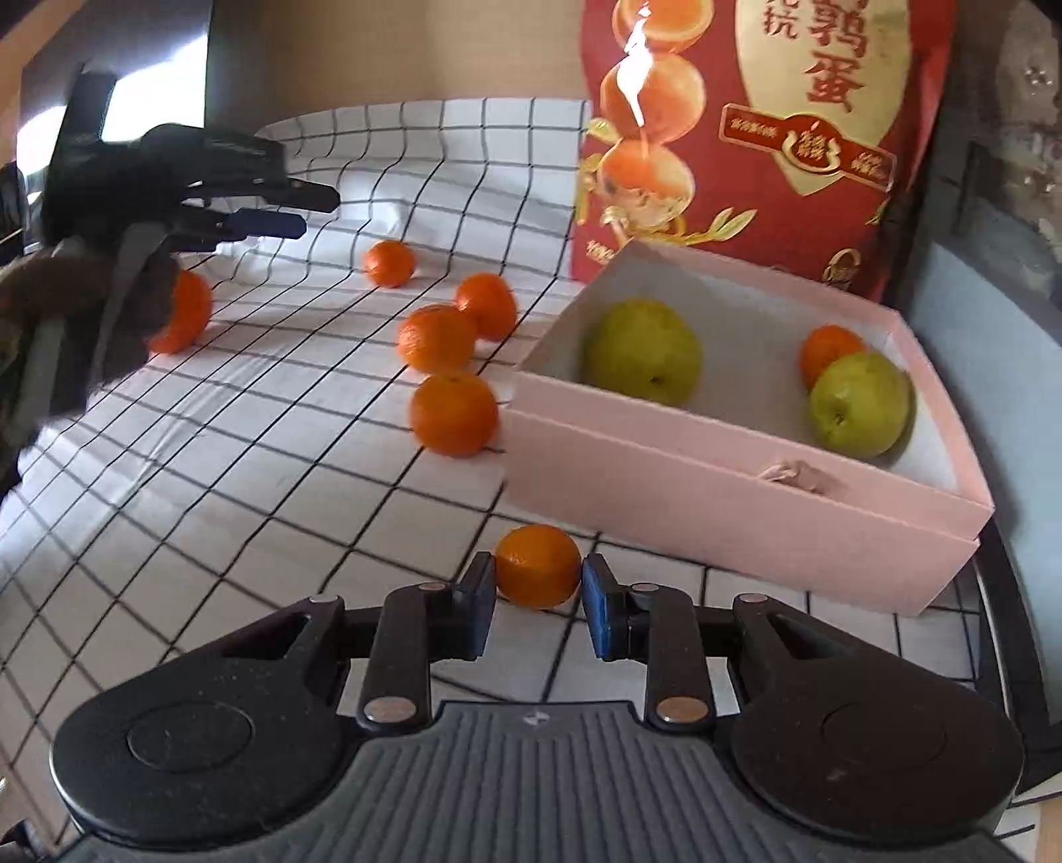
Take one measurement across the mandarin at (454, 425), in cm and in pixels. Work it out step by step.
True size ~ 4.0 cm
Opposite edges: (454, 372), (454, 457)
Size in pixels = 457 - 372 = 85 px
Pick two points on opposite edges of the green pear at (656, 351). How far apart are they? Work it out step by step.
True size ~ 6.0 cm
Opposite edges: (589, 333), (701, 364)
Size in pixels = sqrt((701 - 589)**2 + (364 - 333)**2) = 116 px
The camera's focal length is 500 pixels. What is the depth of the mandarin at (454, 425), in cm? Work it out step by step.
Distance = focal length * true size / size in pixels = 500 * 4.0 / 85 = 23.5 cm
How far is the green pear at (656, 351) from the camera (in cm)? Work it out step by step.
Distance = focal length * true size / size in pixels = 500 * 6.0 / 116 = 25.9 cm
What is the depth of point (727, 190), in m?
0.279
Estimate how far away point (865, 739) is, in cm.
4.3
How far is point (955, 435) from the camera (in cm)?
16.8
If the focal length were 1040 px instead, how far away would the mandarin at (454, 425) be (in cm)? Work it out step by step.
Distance = focal length * true size / size in pixels = 1040 * 4.0 / 85 = 48.9 cm
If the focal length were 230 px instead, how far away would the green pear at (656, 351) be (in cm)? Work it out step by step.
Distance = focal length * true size / size in pixels = 230 * 6.0 / 116 = 11.9 cm
